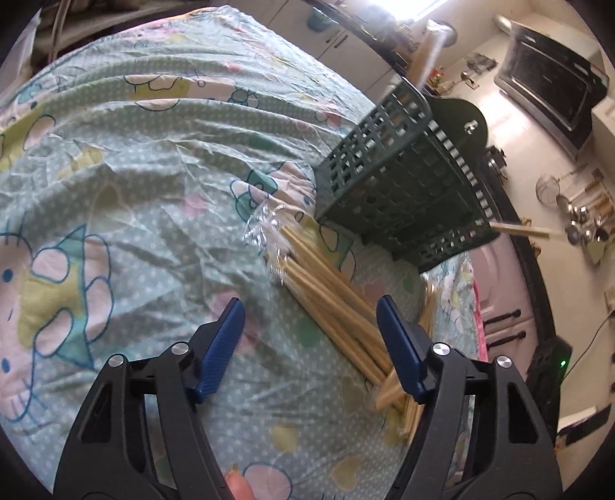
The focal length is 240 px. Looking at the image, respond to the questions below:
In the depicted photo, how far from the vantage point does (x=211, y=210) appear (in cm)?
13.0

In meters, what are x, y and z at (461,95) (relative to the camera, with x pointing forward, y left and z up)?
(1.295, -1.217, 1.180)

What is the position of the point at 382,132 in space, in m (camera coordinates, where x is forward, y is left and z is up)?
(0.151, -0.054, 0.081)

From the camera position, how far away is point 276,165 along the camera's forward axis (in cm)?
18.5

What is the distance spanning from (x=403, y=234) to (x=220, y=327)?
186 mm

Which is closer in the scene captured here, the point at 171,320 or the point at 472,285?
the point at 171,320

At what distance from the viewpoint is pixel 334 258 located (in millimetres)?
179

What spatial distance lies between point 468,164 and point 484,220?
7.2cm

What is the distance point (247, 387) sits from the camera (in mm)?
101

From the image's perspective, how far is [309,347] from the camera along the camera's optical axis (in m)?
0.13

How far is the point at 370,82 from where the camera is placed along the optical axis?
1.31 m

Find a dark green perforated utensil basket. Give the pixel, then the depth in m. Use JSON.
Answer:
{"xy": [399, 184], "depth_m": 0.158}

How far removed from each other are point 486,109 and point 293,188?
1.80 metres

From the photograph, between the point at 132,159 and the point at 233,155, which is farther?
the point at 233,155

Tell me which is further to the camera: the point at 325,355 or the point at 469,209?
the point at 469,209

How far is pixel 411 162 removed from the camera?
0.14m

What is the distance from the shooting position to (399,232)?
21.2cm

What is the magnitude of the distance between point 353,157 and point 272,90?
160 millimetres
